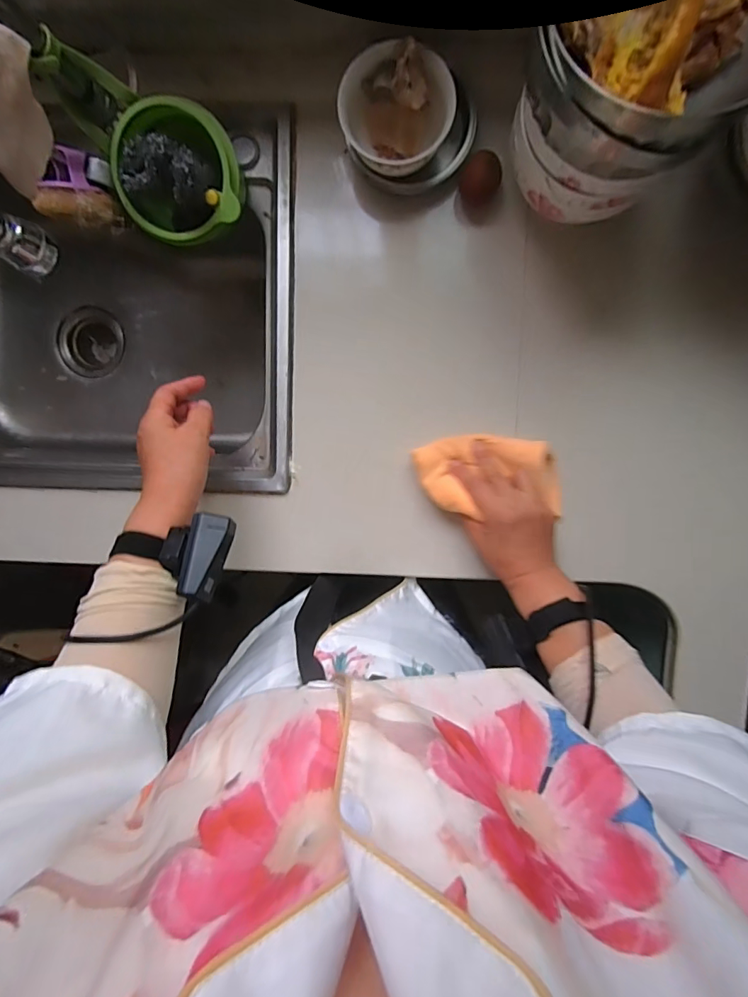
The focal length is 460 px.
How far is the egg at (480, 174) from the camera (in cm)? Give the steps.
Endpoints: (480, 149), (480, 207)
Physical span ~ 6.2 cm
Span in pixels = 207 - 149 = 58 px
Depth = focal length * physical span / span in pixels = 460 * 6.2 / 58 = 49.2 cm
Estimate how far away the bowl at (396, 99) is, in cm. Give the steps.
Endpoints: (396, 39), (396, 178)
Physical span ~ 14.4 cm
Span in pixels = 178 - 39 = 139 px
Depth = focal length * physical span / span in pixels = 460 * 14.4 / 139 = 47.7 cm
